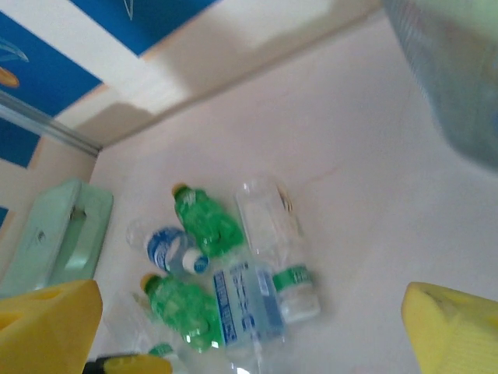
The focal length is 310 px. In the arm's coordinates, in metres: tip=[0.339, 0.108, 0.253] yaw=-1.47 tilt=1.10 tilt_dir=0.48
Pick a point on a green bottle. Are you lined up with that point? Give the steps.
Green bottle: at (203, 217)
Spot straight below the gripper: (411, 337)
Gap right in the image ≈ -0.208 m
Gap up in the image ≈ 0.145 m
Image right, in the arm's axes = (cos(yaw), sin(yaw)) = (cos(-1.47), sin(-1.47)) = (0.101, -0.995)
Image up, in the arm's axes = (-sin(yaw), cos(yaw)) = (0.995, 0.101)
Move = gap right × image right + gap up × image up = -0.208 × (0.101, -0.995) + 0.145 × (0.995, 0.101) = (0.123, 0.222) m
Goal = tip + move = (0.339, 0.108) + (0.123, 0.222) = (0.462, 0.330) m
Length of the move = √(0.123² + 0.222²) = 0.254 m
Lined up (within 0.02 m)? 0.254 ≥ 0.02, so no
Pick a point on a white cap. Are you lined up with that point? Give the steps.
White cap: at (194, 261)
Spot straight below the gripper: (411, 337)
Gap right in the image ≈ -0.232 m
Gap up in the image ≈ 0.094 m
Image right, in the arm's axes = (cos(yaw), sin(yaw)) = (cos(-1.47), sin(-1.47)) = (0.101, -0.995)
Image up, in the arm's axes = (-sin(yaw), cos(yaw)) = (0.995, 0.101)
Move = gap right × image right + gap up × image up = -0.232 × (0.101, -0.995) + 0.094 × (0.995, 0.101) = (0.070, 0.240) m
Goal = tip + move = (0.339, 0.108) + (0.070, 0.240) = (0.409, 0.348) m
Length of the move = √(0.070² + 0.240²) = 0.250 m
Lined up (within 0.02 m)? 0.250 ≥ 0.02, so no
